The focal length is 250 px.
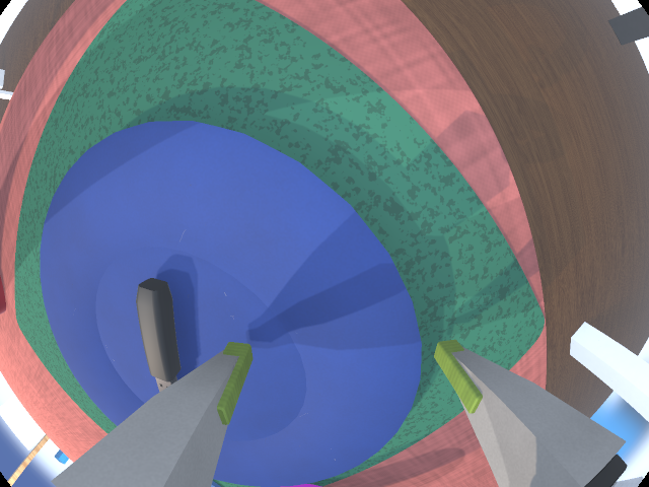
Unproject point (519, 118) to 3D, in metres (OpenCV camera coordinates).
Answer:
(0.780, -0.501, 0.677)

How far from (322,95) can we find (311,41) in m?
0.023

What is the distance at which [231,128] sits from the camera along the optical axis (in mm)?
71

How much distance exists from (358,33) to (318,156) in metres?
0.050

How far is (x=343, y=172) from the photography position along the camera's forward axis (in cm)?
7.5

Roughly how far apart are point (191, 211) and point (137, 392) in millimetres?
114

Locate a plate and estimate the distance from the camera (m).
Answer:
(233,282), 0.077 m

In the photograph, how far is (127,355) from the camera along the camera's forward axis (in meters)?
0.085

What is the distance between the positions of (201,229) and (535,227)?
3.822ft

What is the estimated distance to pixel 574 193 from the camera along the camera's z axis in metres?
0.738

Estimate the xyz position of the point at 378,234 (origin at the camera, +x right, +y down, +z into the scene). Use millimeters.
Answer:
(18, -3, 79)

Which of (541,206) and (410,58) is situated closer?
(410,58)

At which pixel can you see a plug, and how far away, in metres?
[158, 331], 0.069 metres

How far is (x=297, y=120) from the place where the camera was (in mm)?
71

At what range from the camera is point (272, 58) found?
0.216 ft

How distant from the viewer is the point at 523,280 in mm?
84

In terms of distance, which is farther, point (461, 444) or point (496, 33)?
point (496, 33)

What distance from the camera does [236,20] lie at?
6.1 centimetres

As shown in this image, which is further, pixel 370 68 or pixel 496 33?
pixel 496 33
